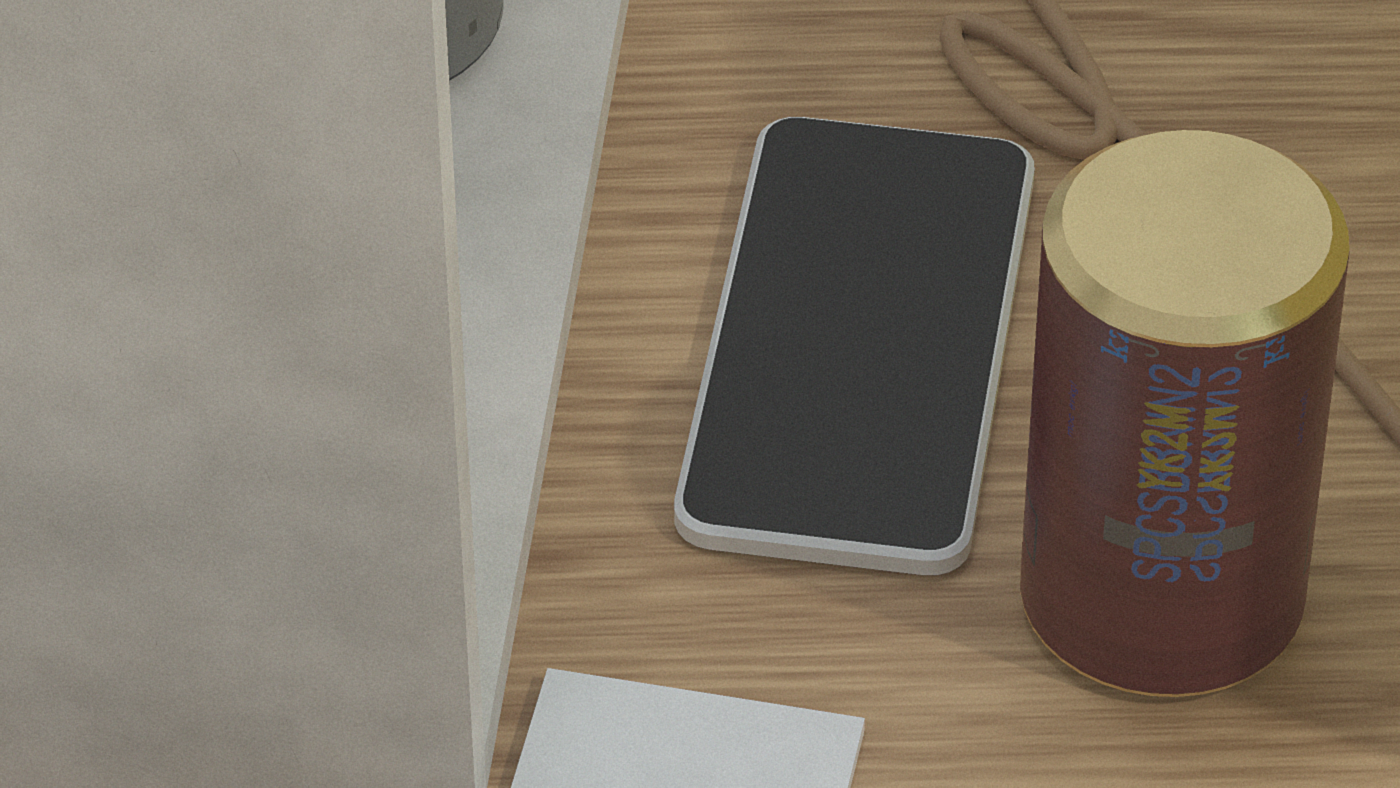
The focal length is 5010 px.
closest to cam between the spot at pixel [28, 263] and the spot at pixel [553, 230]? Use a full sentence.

Looking at the spot at pixel [28, 263] and the spot at pixel [553, 230], the camera sits closer to the spot at pixel [28, 263].

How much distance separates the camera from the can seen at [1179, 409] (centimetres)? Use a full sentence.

Along the camera's viewing axis, the can seen at [1179, 409] is 107.0 cm out.

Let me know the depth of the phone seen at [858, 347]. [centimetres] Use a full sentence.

The z-distance from the camera to the phone seen at [858, 347] is 121.0 cm.

